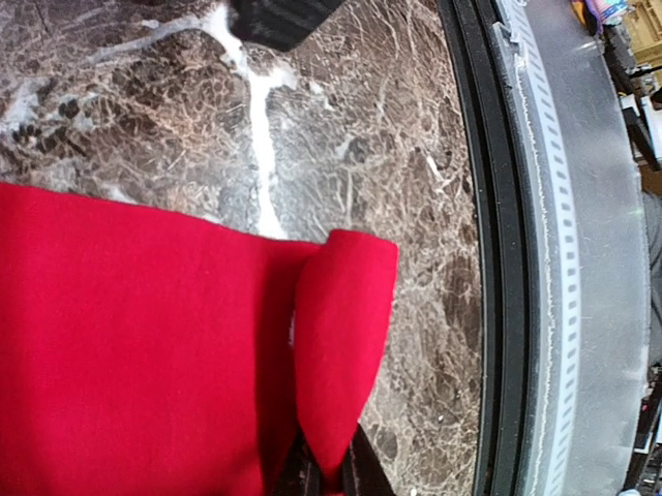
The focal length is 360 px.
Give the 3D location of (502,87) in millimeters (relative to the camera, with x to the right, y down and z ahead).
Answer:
(107, -97, 179)

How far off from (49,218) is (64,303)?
20 millimetres

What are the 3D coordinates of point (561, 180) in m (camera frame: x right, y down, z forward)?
(0.161, -0.047, 0.200)

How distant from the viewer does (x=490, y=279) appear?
0.149 m

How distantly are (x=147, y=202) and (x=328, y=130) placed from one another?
6.1 cm

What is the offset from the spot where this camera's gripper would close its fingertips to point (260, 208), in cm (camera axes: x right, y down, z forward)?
(-1.9, -6.3, 0.6)

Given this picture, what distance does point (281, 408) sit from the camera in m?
0.088

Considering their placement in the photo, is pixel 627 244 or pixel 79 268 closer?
pixel 79 268

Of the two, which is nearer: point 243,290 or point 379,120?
point 243,290

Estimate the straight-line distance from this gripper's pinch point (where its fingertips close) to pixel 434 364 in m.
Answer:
0.055

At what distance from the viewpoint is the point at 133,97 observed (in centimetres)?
8.0

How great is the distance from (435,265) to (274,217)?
0.218ft

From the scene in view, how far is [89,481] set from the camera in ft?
0.196

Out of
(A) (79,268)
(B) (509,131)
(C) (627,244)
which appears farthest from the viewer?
(C) (627,244)

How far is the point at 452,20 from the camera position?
0.531 ft

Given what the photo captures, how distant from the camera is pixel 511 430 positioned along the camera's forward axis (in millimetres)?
154

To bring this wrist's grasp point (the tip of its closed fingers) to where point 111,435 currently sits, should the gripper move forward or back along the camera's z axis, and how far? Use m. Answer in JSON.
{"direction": "back", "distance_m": 0.025}

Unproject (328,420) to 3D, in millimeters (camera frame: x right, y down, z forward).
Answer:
(1, 38, 73)

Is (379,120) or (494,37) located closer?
(379,120)

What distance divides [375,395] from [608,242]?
290 mm

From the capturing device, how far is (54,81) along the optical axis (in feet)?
0.225

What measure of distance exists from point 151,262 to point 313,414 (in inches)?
2.01

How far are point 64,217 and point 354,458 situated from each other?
3.34 inches

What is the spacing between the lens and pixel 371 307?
7.8 centimetres

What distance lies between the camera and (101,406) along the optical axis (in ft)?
0.215

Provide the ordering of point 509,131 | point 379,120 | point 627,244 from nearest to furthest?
point 379,120
point 509,131
point 627,244

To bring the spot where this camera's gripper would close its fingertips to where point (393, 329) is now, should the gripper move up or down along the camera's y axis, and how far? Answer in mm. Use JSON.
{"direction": "up", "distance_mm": 25}
